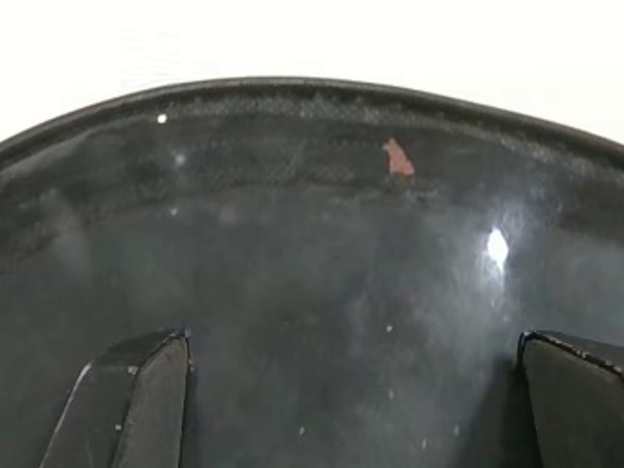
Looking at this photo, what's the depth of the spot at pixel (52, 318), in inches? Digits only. 4.5
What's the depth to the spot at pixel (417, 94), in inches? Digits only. 5.3
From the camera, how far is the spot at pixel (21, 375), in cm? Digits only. 10.9
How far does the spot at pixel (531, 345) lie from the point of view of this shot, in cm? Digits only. 10.6
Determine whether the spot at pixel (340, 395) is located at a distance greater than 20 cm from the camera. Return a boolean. false
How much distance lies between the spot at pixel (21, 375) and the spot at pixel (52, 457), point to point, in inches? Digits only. 1.9
